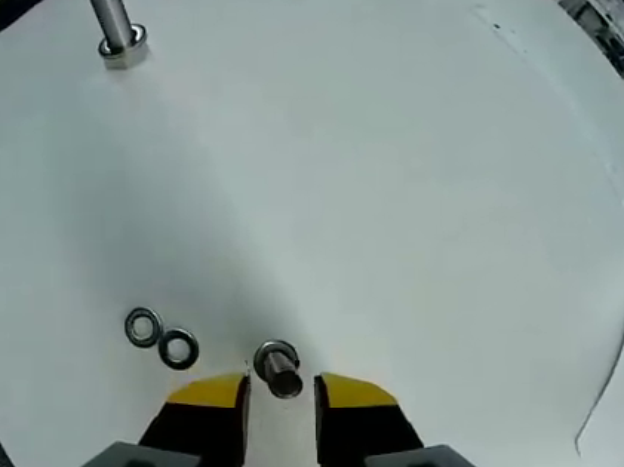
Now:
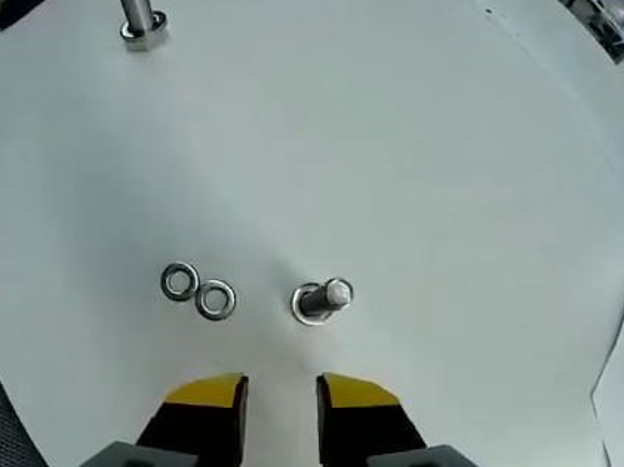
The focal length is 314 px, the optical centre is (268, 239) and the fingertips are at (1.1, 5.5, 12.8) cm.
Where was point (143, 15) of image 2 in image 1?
[121, 31]
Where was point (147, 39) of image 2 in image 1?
[126, 55]
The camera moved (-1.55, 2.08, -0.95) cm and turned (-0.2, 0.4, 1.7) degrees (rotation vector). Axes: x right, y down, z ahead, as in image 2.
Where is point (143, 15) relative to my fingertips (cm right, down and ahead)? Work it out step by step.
Same point in image 1: (121, 31)
Lens distortion: too large to triangulate
Depth by eye ~ 16.7 cm
Right of the camera ~ -8.9 cm
Down from the camera ~ -15.9 cm
From the fingertips = (right, down, depth) - fingertips = (-8.9, -15.9, 16.7) - (1.1, 5.5, 12.8) = (-10.0, -21.4, 3.9) cm
Between the fingers? no
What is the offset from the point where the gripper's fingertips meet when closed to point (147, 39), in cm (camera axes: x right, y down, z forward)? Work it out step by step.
Same point in image 1: (126, 55)
Lens distortion: too large to triangulate
Depth by eye ~ 18.4 cm
Right of the camera ~ -8.9 cm
Down from the camera ~ -14.8 cm
From the fingertips = (right, down, depth) - fingertips = (-8.9, -14.8, 18.4) - (1.1, 5.5, 12.8) = (-10.0, -20.3, 5.6) cm
Between the fingers? no
